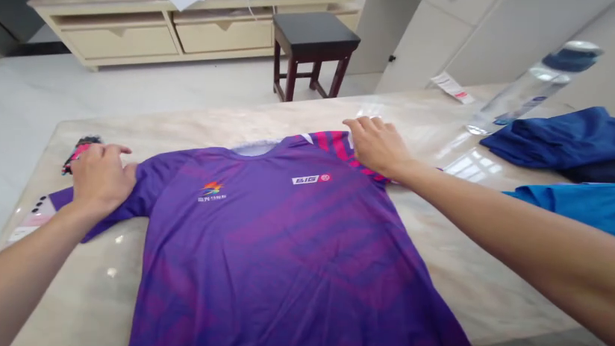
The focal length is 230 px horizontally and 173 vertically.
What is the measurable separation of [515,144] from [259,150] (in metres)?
0.56

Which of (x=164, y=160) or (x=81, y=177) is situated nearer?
(x=81, y=177)

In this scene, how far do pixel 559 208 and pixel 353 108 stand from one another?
1.603 ft

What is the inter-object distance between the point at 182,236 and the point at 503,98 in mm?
751

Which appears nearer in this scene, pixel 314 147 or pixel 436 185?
pixel 436 185

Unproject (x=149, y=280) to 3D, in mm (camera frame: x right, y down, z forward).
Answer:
(-236, 214, 302)

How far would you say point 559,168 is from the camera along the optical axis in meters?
0.54

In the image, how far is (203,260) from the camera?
33.5 centimetres

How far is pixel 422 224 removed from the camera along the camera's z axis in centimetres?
45.1

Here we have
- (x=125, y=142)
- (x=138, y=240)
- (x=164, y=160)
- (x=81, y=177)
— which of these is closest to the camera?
(x=81, y=177)

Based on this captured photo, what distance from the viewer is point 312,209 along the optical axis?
1.412 feet

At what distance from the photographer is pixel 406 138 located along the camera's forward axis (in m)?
0.68

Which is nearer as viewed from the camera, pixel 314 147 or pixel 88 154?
pixel 88 154

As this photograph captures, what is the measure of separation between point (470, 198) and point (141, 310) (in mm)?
466

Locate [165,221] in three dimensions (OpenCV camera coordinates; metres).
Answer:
(-0.248, 0.113, 0.367)

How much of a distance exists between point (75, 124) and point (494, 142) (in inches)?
40.70

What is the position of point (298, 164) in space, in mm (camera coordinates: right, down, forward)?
(-23, -22, 496)

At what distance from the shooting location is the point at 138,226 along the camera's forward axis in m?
0.36

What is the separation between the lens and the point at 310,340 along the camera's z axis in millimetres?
292

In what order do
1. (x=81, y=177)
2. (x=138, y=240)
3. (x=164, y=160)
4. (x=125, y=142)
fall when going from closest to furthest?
(x=81, y=177) < (x=138, y=240) < (x=164, y=160) < (x=125, y=142)

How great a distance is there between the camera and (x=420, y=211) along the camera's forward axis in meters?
0.47

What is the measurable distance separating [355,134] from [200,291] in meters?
0.43

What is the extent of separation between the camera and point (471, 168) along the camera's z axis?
2.032 feet
